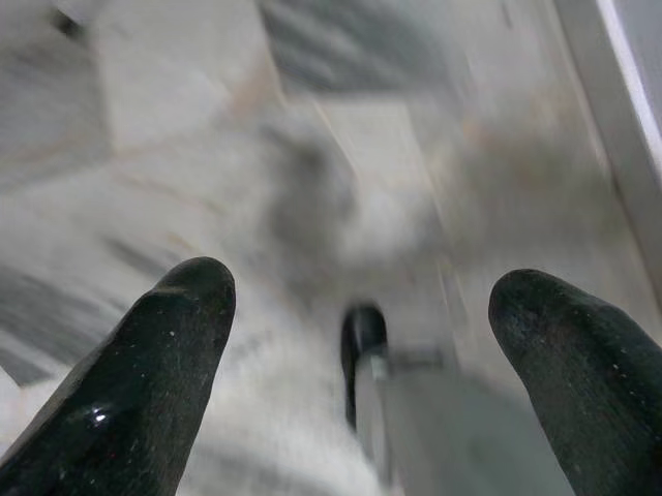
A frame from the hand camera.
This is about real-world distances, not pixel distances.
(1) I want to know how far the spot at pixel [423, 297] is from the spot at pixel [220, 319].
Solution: 586 millimetres
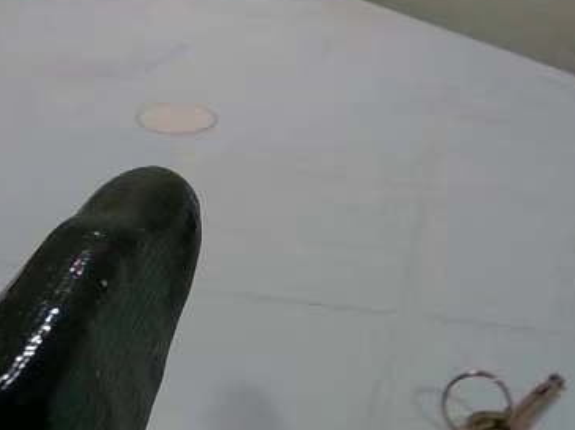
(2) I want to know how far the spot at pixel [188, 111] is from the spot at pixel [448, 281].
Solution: 240 millimetres
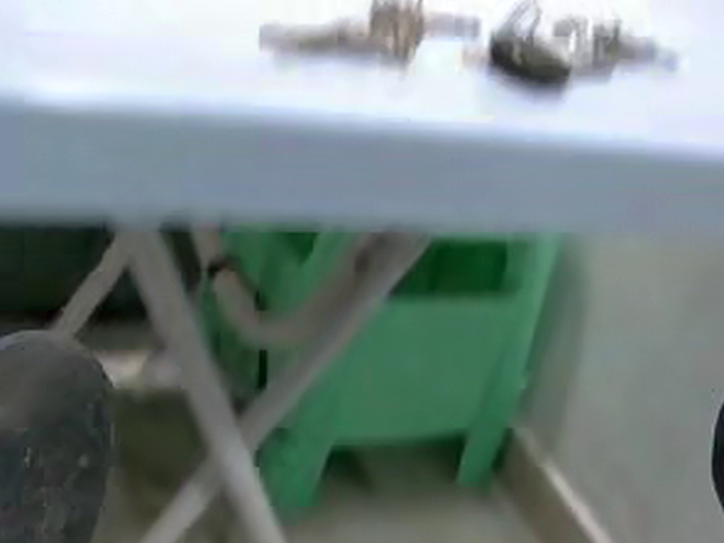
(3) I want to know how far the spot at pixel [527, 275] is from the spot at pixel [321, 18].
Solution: 734 millimetres
